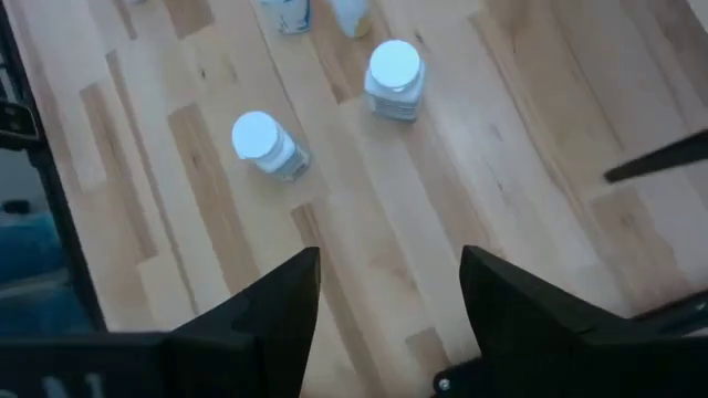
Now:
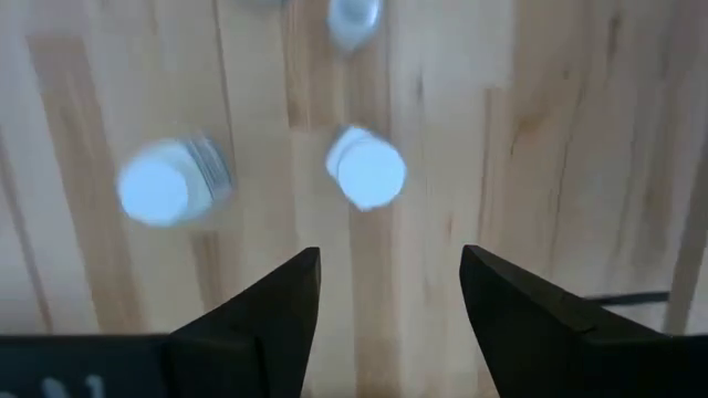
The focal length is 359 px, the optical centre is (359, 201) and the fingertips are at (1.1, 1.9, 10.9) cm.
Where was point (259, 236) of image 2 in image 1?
[340, 189]
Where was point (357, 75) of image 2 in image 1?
[371, 46]
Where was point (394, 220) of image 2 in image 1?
[439, 132]
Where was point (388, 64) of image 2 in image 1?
[389, 29]
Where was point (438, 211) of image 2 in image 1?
[475, 114]
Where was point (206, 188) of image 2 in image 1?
[290, 139]
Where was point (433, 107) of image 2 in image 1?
[433, 42]
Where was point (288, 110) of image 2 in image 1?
[333, 91]
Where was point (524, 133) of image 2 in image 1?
[518, 34]
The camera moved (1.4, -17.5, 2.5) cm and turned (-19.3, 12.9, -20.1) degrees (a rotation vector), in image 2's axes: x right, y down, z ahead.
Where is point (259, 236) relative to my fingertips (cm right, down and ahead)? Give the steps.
Same point in image 1: (340, 189)
Lens distortion: small
Without the rotation = (340, 189) rotated by (19.3, -12.9, 20.1) degrees = (282, 39)
Parallax in y = 39 - 236 = -197 px
Pixels from centre = 39 - 201 = -162 px
Depth = (focal length * move down - pixels from centre * move ahead) / parallax = (359 * (-17.5) - (-162) * 2.5) / (-197) = (-6282.5 - (-405)) / (-197) = -5877.5 / (-197) = 29.8 cm
Right of the camera = (x - centre x) * depth / focal length = (259 - 359) * 29.8 / 359 = -8.3 cm
Down from the camera = (y - centre y) * depth / focal length = (236 - 201) * 29.8 / 359 = 2.9 cm
From the fingertips = (right, down, depth) - fingertips = (-8.3, 2.9, 29.8) - (1.1, 1.9, 10.9) = (-9.4, 1.0, 18.9) cm
Between the fingers? no
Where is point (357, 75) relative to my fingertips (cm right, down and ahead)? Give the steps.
Same point in image 1: (371, 46)
Lens distortion: small
Without the rotation = (371, 46) rotated by (19.3, -12.9, 20.1) degrees = (374, -124)
Parallax in y = -124 - 75 = -199 px
Pixels from centre = -124 - 201 = -325 px
Depth = (focal length * move down - pixels from centre * move ahead) / parallax = (359 * (-17.5) - (-325) * 2.5) / (-199) = (-6282.5 - (-812.5)) / (-199) = -5470 / (-199) = 27.5 cm
Right of the camera = (x - centre x) * depth / focal length = (357 - 359) * 27.5 / 359 = -0.2 cm
Down from the camera = (y - centre y) * depth / focal length = (75 - 201) * 27.5 / 359 = -9.7 cm
From the fingertips = (right, down, depth) - fingertips = (-0.2, -9.7, 27.5) - (1.1, 1.9, 10.9) = (-1.3, -11.6, 16.6) cm
Between the fingers? no
